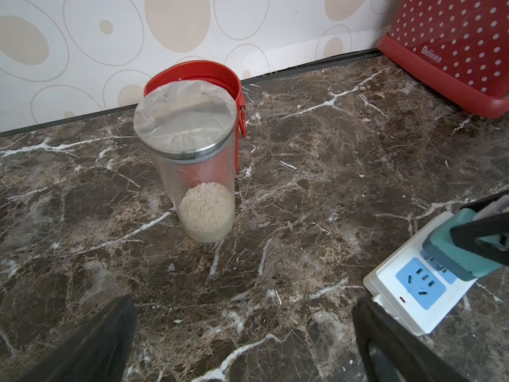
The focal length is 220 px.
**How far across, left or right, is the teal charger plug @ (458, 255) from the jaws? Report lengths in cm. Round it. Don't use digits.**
right eighteen centimetres

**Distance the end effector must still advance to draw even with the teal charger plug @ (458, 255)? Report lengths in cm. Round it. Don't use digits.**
eight centimetres

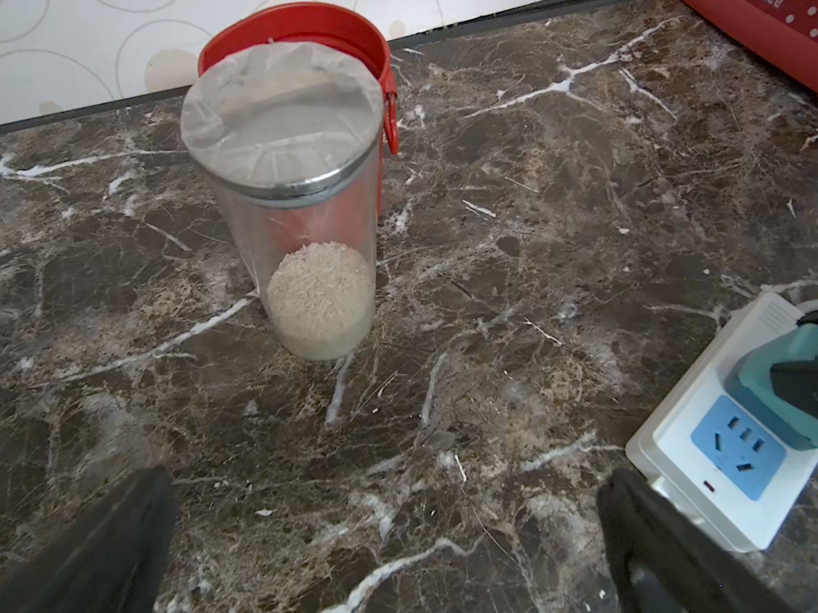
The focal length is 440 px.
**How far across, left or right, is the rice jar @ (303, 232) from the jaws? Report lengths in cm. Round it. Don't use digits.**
left three centimetres

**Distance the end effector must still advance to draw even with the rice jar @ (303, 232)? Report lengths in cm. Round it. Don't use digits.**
eight centimetres

